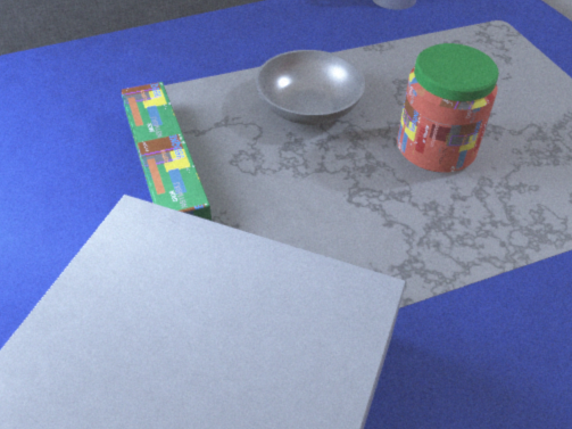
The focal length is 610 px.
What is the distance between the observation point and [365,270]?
454mm

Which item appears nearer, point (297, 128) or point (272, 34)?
point (297, 128)

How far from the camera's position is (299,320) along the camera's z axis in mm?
424

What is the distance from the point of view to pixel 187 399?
0.385 metres

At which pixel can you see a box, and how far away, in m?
(164, 151), 0.600 m

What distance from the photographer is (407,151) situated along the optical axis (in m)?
0.635

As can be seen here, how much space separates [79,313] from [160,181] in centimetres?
17.8

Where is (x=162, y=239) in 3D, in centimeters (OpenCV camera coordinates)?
(-9.4, 1.9, 47.1)

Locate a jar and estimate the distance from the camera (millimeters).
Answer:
[447,107], 569 millimeters

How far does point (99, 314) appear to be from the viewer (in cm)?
42.6

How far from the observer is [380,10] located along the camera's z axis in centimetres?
85.7

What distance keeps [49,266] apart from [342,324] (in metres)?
0.280

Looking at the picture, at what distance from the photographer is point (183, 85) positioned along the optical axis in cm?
73.0

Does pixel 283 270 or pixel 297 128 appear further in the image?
pixel 297 128

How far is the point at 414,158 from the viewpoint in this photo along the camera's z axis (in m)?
0.631

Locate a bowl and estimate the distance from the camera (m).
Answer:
[309,87], 0.726 m

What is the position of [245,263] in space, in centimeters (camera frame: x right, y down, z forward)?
(-3.0, 3.6, 45.7)

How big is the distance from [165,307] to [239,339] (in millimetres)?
58

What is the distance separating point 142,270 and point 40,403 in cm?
11.2
